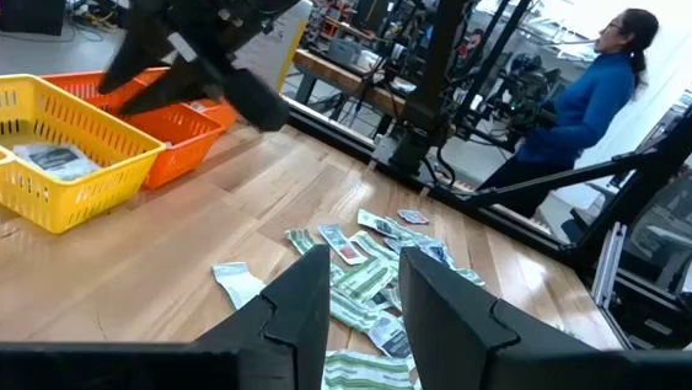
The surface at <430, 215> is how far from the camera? roughly 0.671 meters
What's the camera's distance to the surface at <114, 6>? roughly 3.803 meters
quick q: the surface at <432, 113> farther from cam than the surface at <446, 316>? yes
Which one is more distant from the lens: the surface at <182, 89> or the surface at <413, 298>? the surface at <182, 89>
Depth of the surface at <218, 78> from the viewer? roughly 0.297 meters
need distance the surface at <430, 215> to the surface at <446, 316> roughly 0.610 meters
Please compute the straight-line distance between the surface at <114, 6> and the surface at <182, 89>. roughly 4.448 meters
